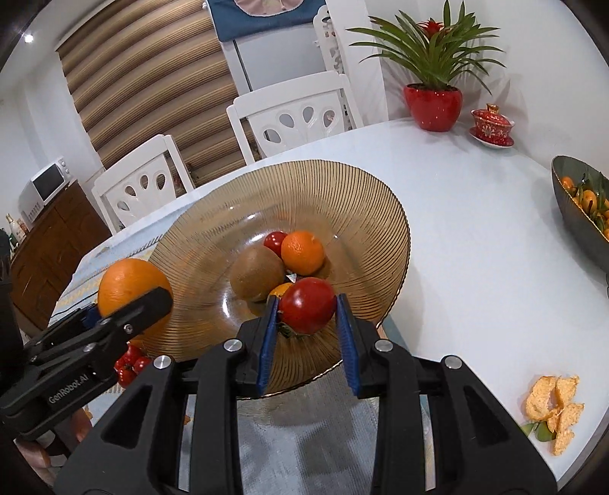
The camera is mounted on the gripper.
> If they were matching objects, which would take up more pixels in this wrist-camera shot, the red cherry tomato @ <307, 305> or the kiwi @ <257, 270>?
The red cherry tomato.
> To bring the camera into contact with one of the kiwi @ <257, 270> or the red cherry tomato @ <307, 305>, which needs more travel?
The kiwi.
